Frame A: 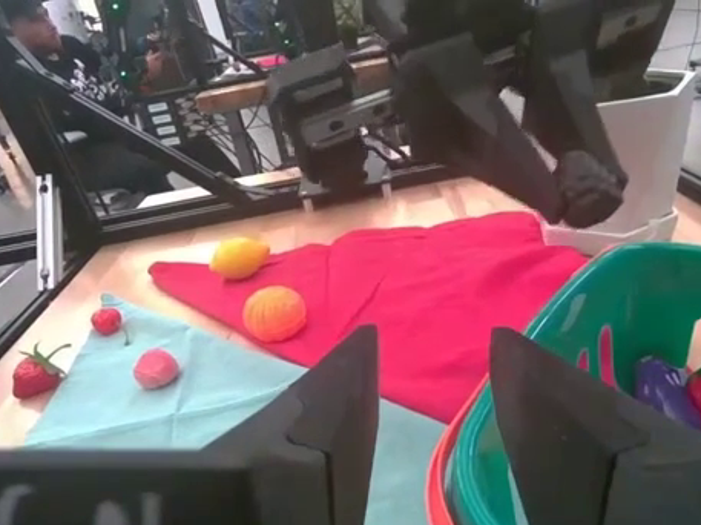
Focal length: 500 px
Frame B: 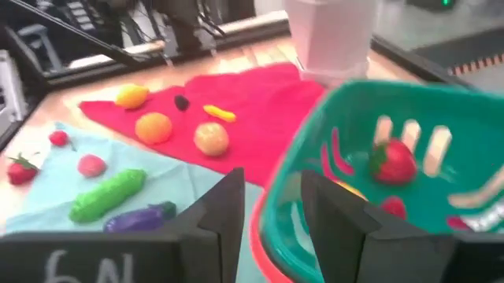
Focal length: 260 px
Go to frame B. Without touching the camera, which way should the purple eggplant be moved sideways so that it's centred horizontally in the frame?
right
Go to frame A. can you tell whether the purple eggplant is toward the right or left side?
right
